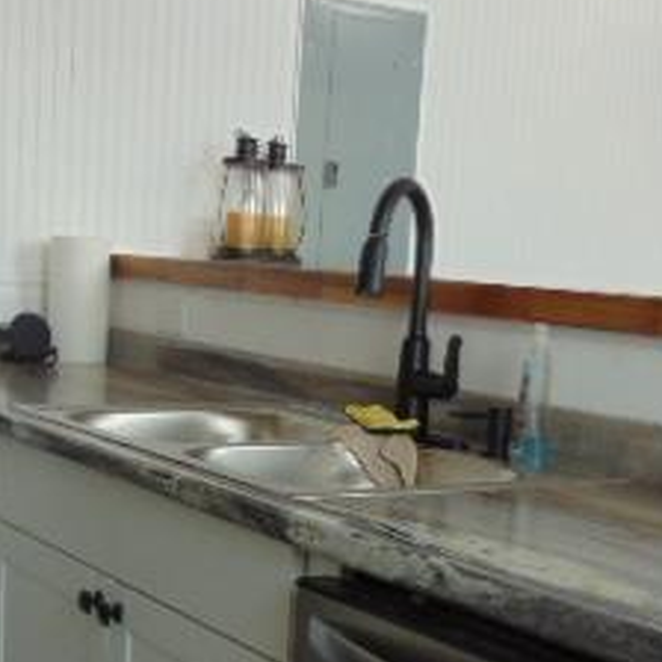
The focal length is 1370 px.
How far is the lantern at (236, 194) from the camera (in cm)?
290.1
